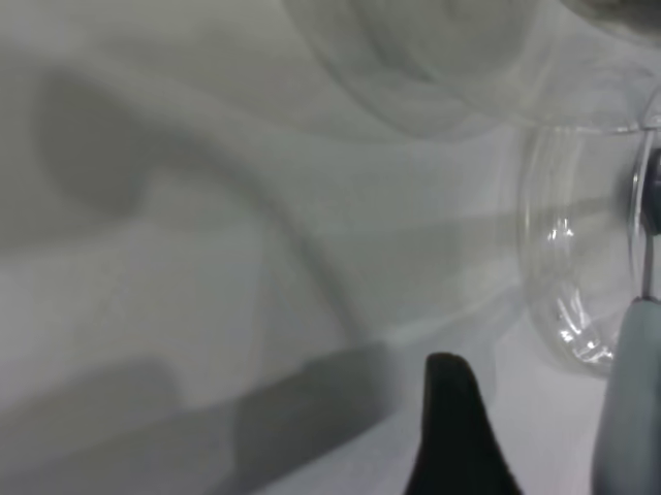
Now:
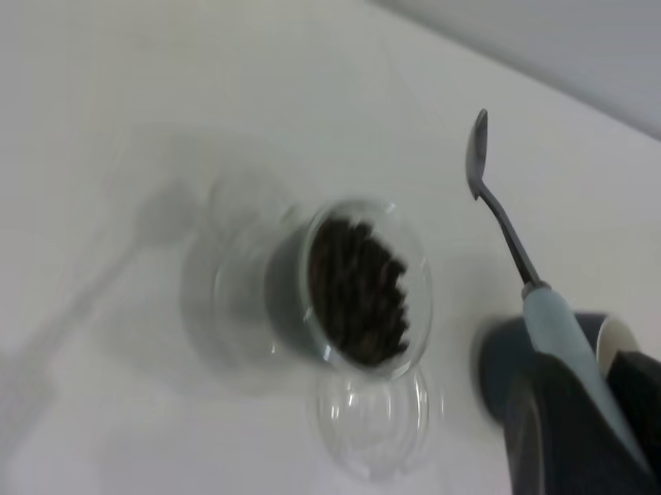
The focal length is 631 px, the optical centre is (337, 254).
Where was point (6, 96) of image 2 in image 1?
out of view
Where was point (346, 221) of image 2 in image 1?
out of view
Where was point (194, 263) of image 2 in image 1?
out of view
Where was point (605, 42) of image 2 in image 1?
out of view
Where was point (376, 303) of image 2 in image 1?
out of view
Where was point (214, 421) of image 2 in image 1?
[326, 162]
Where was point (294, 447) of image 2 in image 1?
[485, 235]
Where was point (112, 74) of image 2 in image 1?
out of view
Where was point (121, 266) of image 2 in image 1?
out of view
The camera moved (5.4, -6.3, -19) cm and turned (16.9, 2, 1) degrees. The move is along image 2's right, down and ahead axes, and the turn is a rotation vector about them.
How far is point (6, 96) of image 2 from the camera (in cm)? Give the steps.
Same point in image 1: out of view, so can't triangulate
Depth by eye ≈ 27.6 cm
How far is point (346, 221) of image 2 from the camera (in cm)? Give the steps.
Same point in image 1: out of view, so can't triangulate
Depth by eye ≈ 30.2 cm
